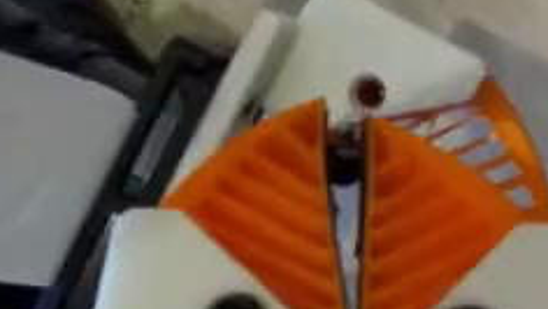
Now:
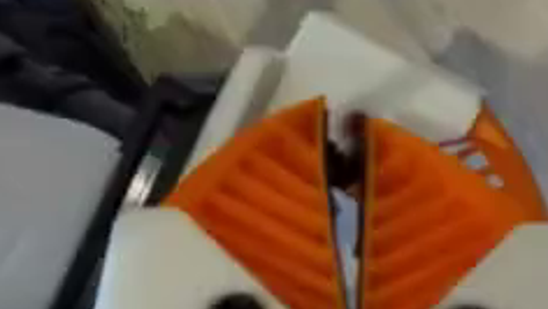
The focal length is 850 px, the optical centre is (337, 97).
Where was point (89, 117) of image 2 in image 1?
[105, 80]
